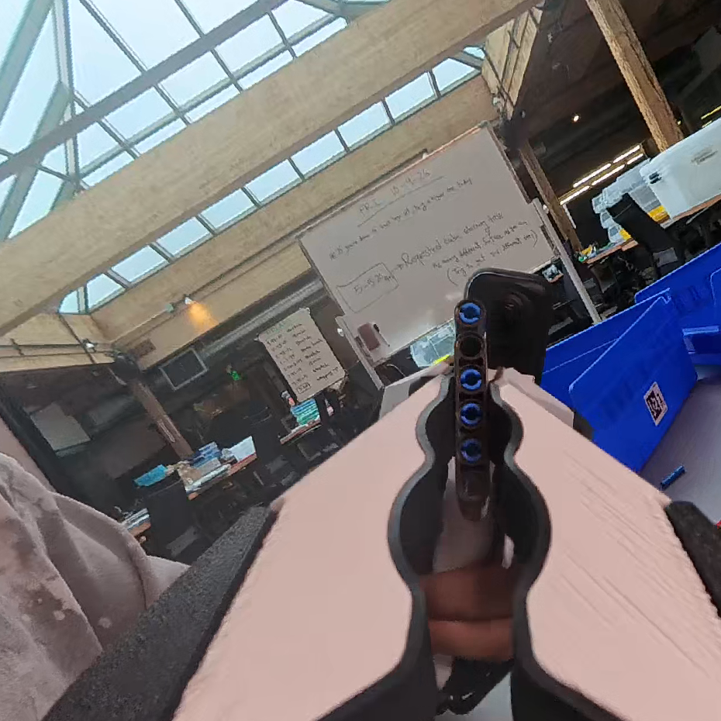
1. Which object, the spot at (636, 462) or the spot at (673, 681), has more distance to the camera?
The spot at (636, 462).
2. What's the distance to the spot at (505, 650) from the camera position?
Around 9in.
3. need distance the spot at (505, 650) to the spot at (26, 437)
Around 30in.
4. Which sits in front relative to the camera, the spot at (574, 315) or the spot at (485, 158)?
The spot at (485, 158).
